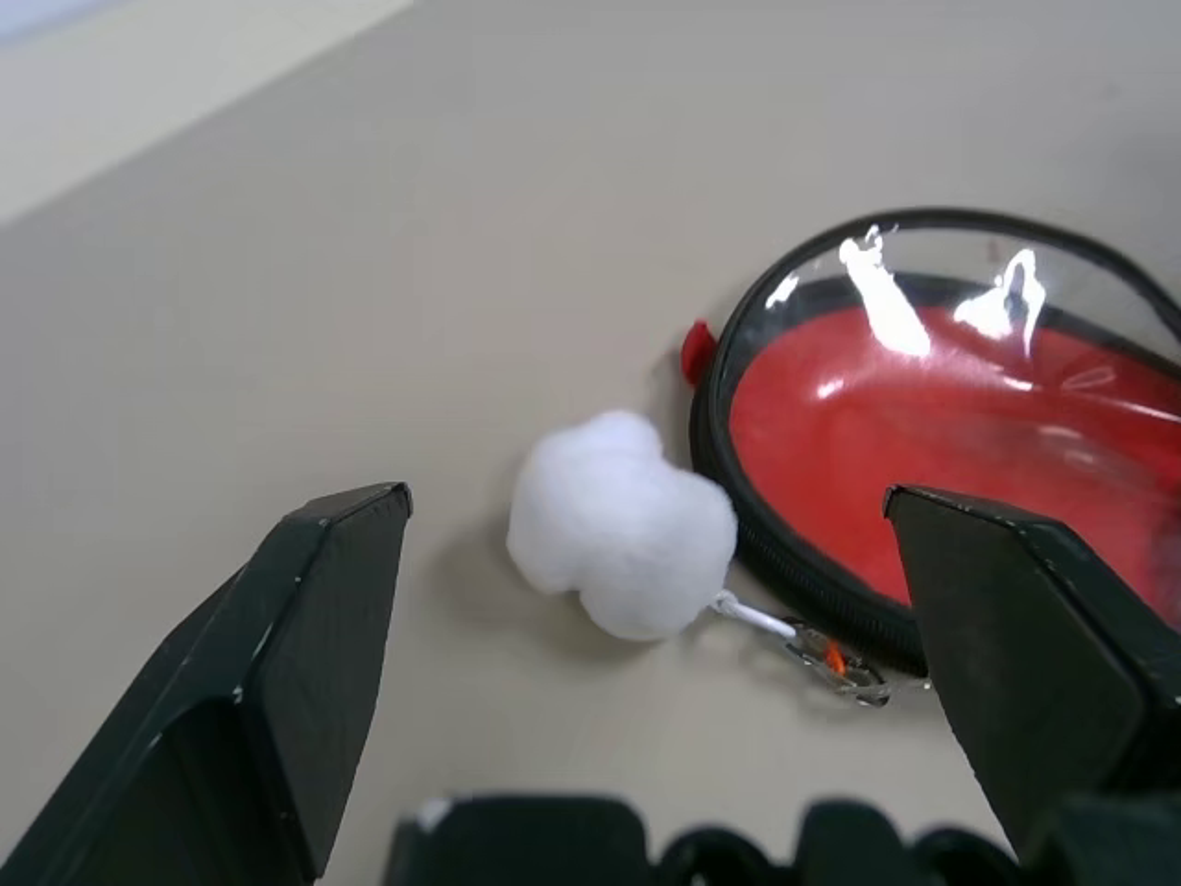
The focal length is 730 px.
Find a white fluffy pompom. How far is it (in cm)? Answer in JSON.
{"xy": [613, 525], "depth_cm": 17.3}
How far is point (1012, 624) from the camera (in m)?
0.073
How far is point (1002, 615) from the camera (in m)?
0.075
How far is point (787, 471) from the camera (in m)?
0.219
